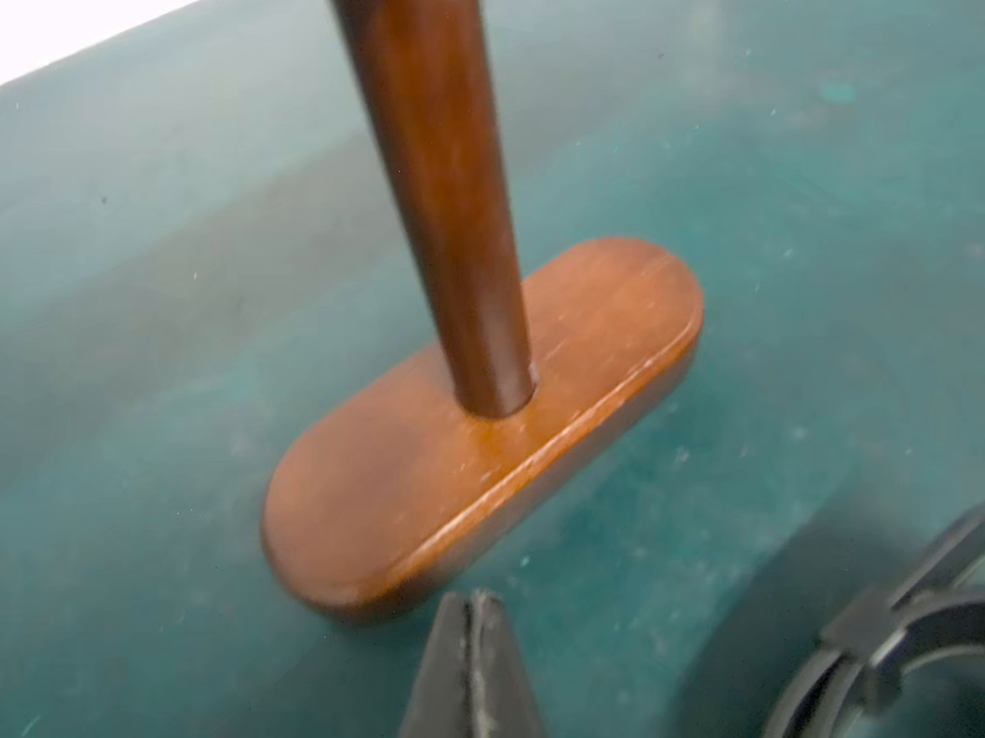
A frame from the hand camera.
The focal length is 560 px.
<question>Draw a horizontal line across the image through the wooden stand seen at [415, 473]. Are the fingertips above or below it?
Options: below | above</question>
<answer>below</answer>
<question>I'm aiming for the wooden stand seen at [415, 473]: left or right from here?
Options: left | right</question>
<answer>left</answer>
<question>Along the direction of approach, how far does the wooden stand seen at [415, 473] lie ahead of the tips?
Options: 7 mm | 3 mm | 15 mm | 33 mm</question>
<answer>33 mm</answer>
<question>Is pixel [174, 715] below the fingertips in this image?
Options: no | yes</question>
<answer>yes</answer>
